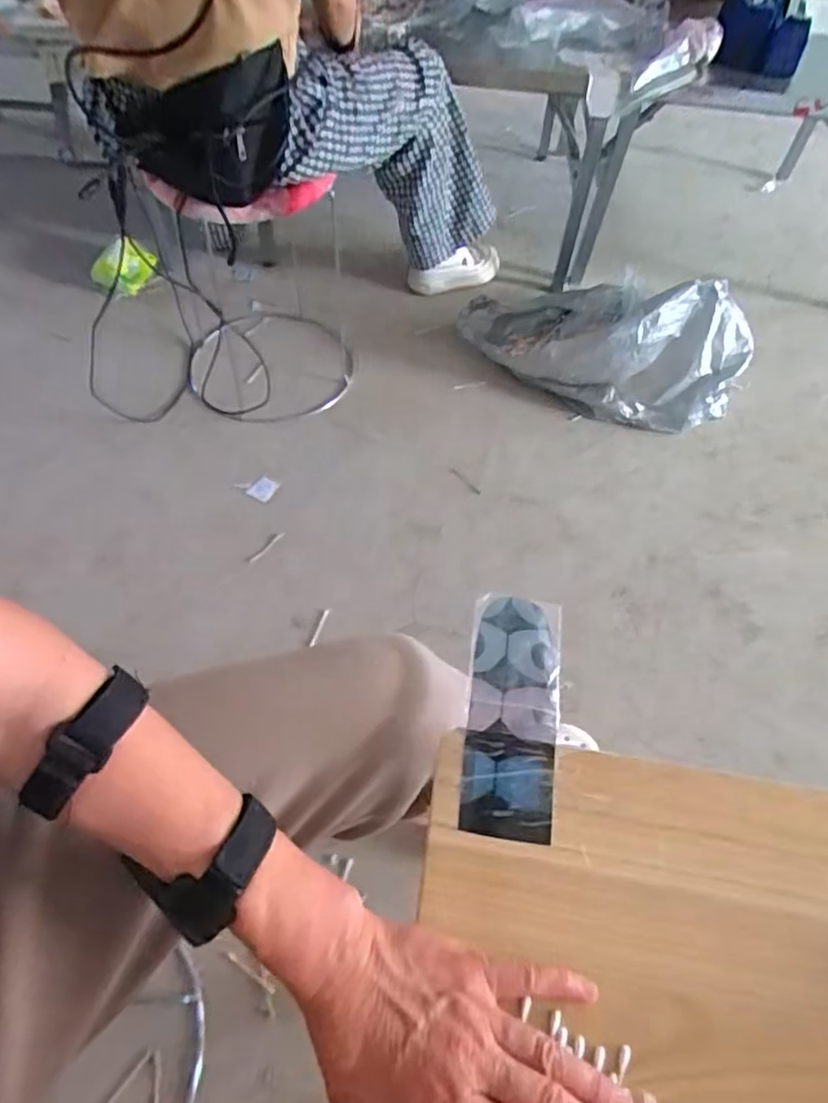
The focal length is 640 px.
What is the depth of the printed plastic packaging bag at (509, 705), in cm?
45.9
